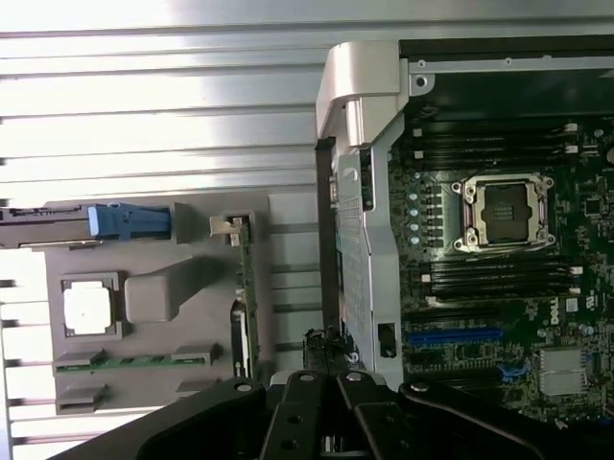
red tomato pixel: not found
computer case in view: Y
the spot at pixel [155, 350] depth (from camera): 0.372 metres
